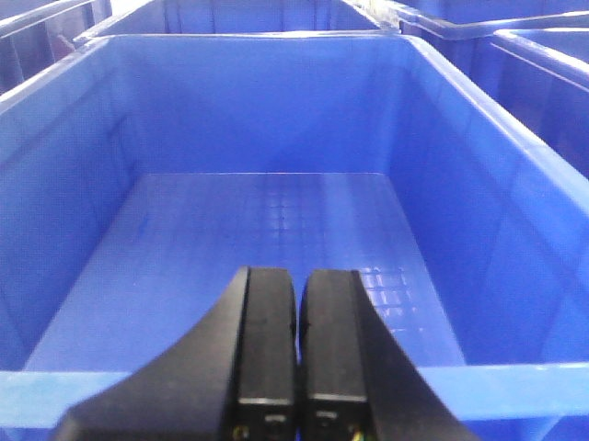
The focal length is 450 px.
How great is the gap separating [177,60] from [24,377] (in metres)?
0.394

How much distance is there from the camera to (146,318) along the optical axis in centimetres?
34.4

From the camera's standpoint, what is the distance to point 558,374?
124mm

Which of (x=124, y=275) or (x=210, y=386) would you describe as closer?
(x=210, y=386)

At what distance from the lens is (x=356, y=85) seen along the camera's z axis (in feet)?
1.570

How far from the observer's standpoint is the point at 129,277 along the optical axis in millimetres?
382

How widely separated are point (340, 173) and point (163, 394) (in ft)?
1.552

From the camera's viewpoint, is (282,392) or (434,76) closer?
(282,392)

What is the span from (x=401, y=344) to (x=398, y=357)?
253 mm

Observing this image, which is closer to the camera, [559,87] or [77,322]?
[77,322]

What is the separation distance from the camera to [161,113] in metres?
0.499

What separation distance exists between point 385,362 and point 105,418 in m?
0.048

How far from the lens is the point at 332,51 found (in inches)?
18.31

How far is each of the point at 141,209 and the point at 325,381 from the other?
42.1 cm

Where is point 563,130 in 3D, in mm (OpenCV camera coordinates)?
(243, -62, 398)

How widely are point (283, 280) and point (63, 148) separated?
311mm

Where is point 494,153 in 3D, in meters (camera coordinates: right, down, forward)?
(0.124, -0.028, 0.269)

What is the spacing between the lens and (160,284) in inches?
14.78

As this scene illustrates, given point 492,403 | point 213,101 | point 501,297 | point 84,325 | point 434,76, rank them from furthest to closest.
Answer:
point 213,101
point 434,76
point 84,325
point 501,297
point 492,403

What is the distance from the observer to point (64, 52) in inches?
31.37

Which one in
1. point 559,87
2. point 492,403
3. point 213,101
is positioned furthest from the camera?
point 213,101

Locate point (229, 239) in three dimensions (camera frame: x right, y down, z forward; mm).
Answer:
(-51, 37, 428)

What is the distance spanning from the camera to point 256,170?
53.0 cm
